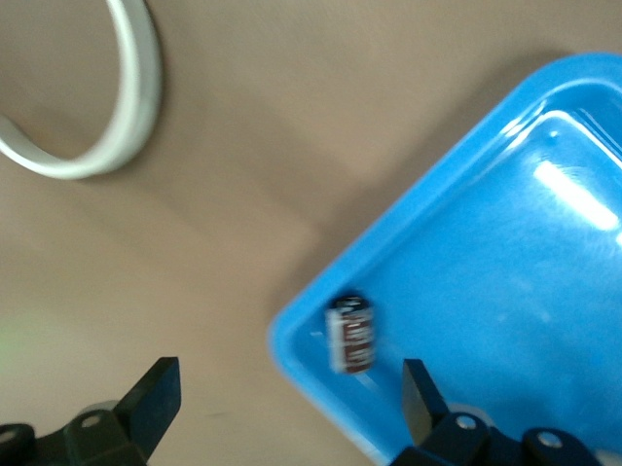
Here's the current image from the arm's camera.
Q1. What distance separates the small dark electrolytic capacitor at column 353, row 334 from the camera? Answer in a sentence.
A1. It's 0.252m away.

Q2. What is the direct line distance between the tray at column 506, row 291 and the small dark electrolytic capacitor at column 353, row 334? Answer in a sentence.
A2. I'd say 0.102m.

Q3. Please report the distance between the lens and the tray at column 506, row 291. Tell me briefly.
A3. Somewhere near 0.237m.

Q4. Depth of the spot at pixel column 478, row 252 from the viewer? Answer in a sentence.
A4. The spot at pixel column 478, row 252 sits about 0.235m away.

